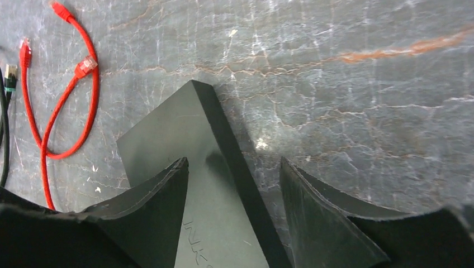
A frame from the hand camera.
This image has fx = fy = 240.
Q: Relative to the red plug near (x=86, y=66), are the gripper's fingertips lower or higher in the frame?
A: Lower
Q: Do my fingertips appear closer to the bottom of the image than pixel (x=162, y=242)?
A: No
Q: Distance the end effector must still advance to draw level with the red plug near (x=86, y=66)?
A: 13.5 cm
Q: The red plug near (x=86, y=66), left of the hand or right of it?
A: Left
